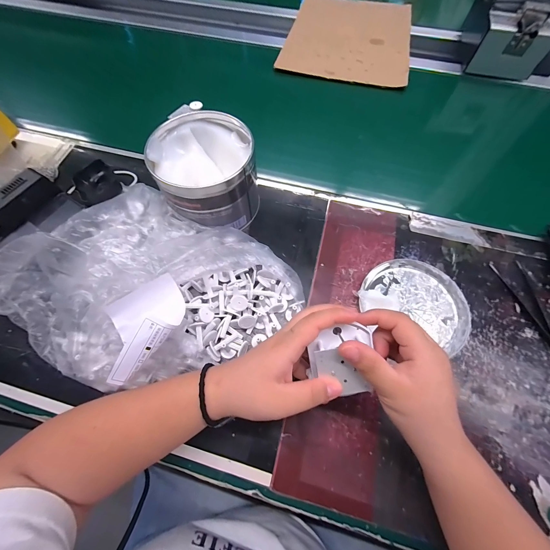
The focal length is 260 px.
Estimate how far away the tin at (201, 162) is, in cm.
34.9
